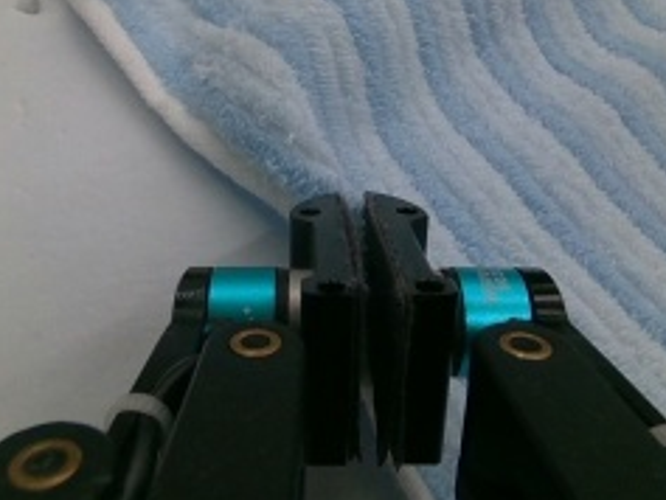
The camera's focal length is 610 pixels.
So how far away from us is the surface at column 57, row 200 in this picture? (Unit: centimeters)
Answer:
11.3 cm
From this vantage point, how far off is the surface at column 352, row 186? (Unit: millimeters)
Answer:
110 mm
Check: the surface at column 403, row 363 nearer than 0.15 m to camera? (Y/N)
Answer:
Y
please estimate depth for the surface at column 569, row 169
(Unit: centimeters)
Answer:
14.1 cm
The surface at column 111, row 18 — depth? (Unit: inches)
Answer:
5.1 in
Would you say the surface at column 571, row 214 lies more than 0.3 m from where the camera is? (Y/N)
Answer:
N
